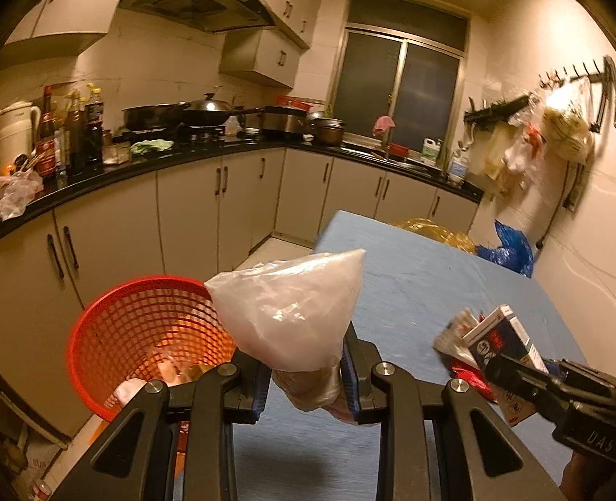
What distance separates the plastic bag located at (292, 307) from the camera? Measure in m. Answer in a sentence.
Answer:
The estimated depth of the plastic bag located at (292, 307) from the camera is 0.07 meters.
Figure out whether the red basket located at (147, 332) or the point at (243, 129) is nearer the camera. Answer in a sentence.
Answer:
Depth-wise, of the point at (243, 129) and the red basket located at (147, 332), the nearer is the red basket located at (147, 332).
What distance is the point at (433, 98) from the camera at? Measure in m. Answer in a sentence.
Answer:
The distance from the camera to the point at (433, 98) is 1.64 meters.
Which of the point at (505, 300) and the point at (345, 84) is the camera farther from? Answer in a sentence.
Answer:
Of the point at (505, 300) and the point at (345, 84), the more remote from the camera is the point at (345, 84).
